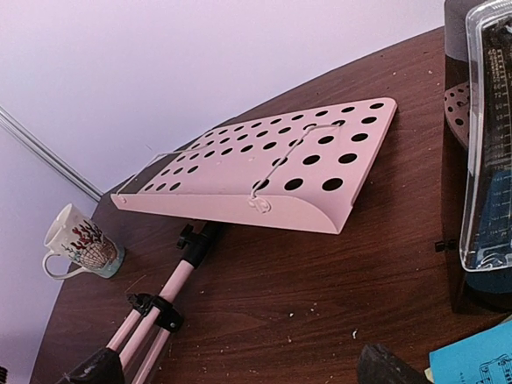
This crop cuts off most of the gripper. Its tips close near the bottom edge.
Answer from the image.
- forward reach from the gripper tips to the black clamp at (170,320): 0.189 m
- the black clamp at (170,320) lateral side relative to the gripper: Left
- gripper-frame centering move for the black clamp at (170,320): Left by 0.079 m, down by 0.166 m
